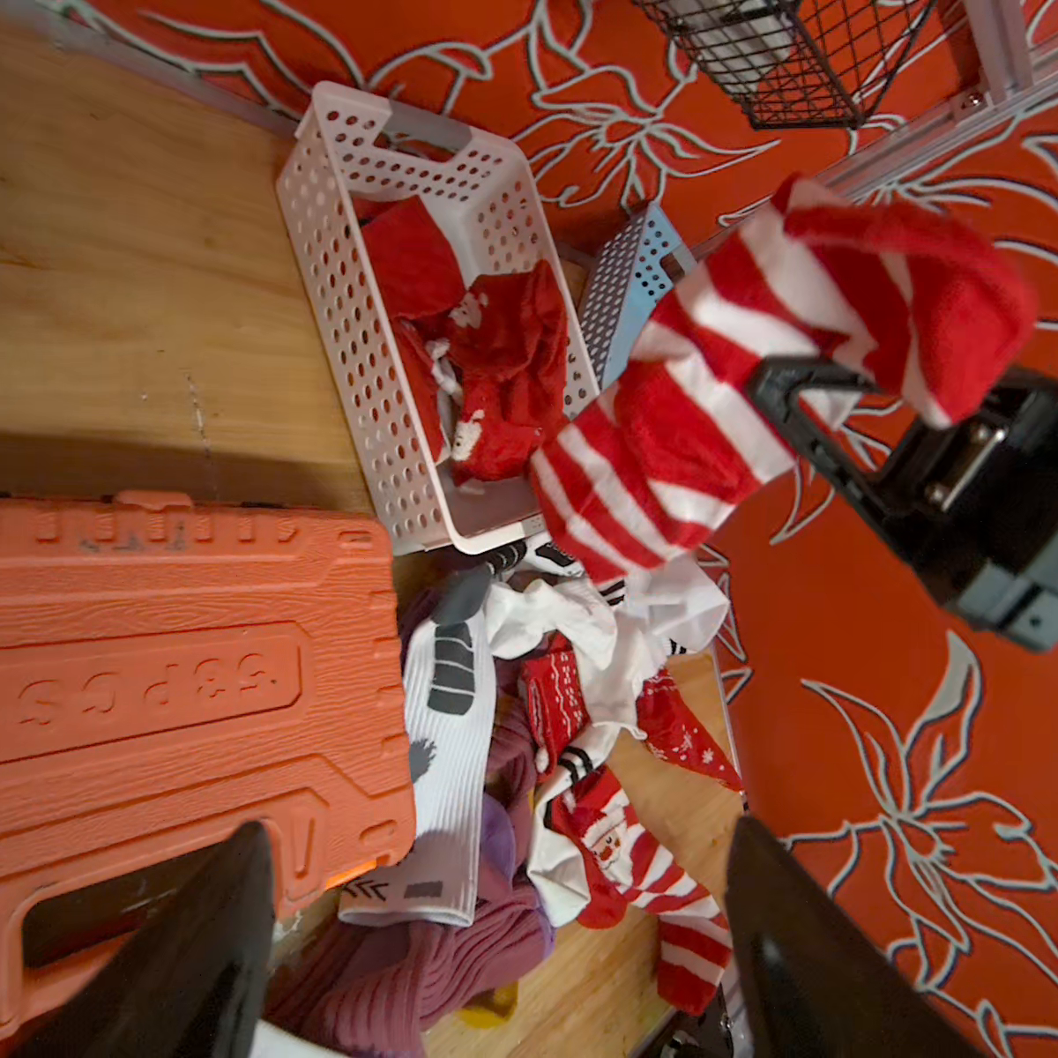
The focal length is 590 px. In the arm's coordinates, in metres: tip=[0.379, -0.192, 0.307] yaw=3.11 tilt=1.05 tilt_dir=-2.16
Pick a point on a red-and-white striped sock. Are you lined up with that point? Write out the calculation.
Red-and-white striped sock: pixel (685, 438)
Where the gripper would land, going straight down: (129, 786)
Offset right in the picture ≈ 0.116 m
Offset up in the picture ≈ 0.117 m
Picture right, in the arm's axes = (cos(yaw), sin(yaw)) = (cos(3.11), sin(3.11)) = (-1.000, 0.032)
Picture up, in the arm's axes = (-sin(yaw), cos(yaw)) = (-0.032, -1.000)
Move = offset right × picture right + offset up × picture up = 0.116 × (-1.000, 0.032) + 0.117 × (-0.032, -1.000) = (-0.120, -0.113) m
Target = tip + move = (0.379, -0.192) + (-0.120, -0.113) = (0.259, -0.305) m
Length of the move = √((-0.120)² + (-0.113)²) = 0.165 m
Lined up (within 0.02 m)? 0.165 ≥ 0.02, so no
